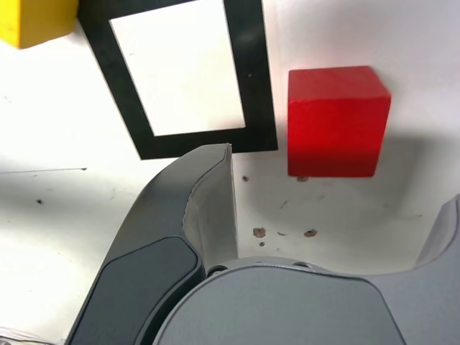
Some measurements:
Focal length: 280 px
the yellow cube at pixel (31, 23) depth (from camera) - 12.0 centimeters
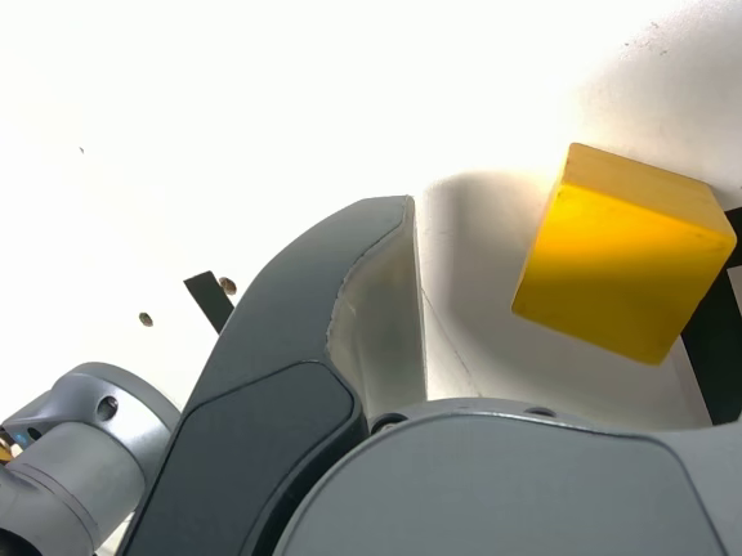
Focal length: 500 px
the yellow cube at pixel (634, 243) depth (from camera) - 11.8 centimeters
